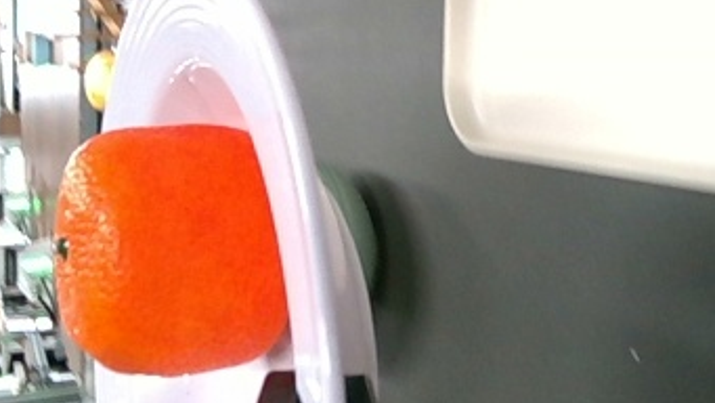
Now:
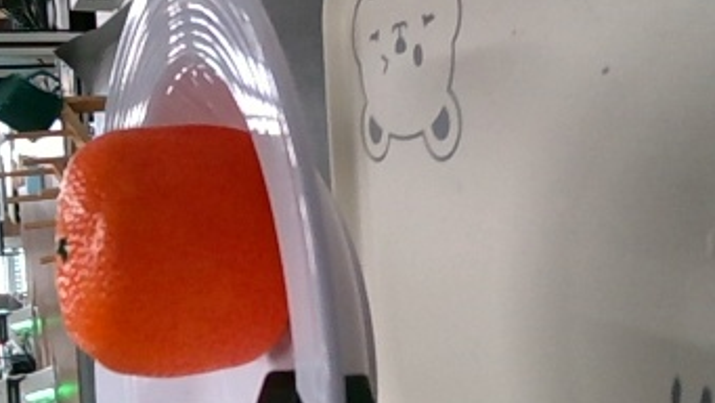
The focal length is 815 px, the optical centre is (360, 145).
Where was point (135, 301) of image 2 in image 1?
moved
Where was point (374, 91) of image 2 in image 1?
out of view
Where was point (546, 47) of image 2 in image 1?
out of view
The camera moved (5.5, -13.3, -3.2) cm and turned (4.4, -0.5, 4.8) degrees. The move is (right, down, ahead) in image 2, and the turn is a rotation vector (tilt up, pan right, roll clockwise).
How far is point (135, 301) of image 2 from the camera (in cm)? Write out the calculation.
Same point in image 1: it moved, so can't triangulate
Depth ≈ 19.3 cm
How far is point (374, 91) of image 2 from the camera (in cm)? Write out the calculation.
Same point in image 1: out of view, so can't triangulate
Depth ≈ 43.6 cm
